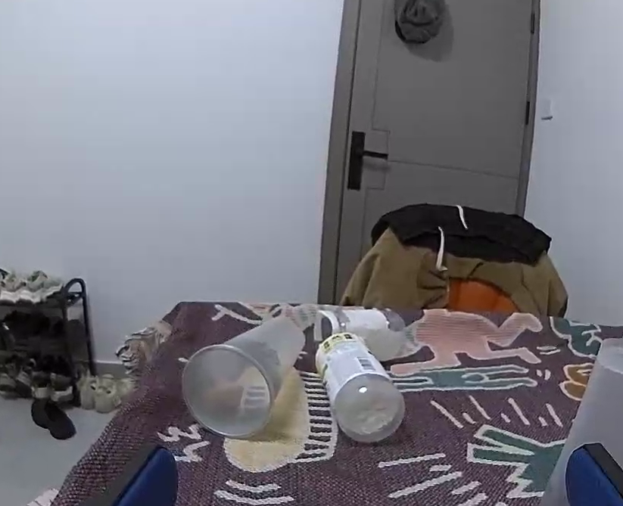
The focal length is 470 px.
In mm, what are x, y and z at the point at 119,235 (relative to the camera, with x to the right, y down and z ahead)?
(-814, -90, 1856)

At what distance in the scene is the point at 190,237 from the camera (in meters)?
1.88

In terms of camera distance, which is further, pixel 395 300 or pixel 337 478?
pixel 395 300

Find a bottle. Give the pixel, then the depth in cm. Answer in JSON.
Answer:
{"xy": [357, 382], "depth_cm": 39.9}

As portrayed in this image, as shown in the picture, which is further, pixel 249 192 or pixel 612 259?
pixel 249 192

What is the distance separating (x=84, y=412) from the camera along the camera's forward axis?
1697 mm

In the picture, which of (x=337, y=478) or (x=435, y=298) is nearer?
(x=337, y=478)

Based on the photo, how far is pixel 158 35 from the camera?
5.649 ft

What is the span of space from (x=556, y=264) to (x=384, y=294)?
87.6cm

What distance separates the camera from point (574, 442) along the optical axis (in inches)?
9.45

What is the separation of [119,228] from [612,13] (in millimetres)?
2089

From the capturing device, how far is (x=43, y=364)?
1719 millimetres

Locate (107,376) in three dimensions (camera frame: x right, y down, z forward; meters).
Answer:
(-0.937, 0.527, 1.922)

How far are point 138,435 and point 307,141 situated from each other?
5.348ft

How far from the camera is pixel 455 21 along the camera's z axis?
1.77m

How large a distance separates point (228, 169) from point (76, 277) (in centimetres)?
79.1

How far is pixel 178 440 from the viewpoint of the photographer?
0.37 meters

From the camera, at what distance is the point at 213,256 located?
190.5 cm
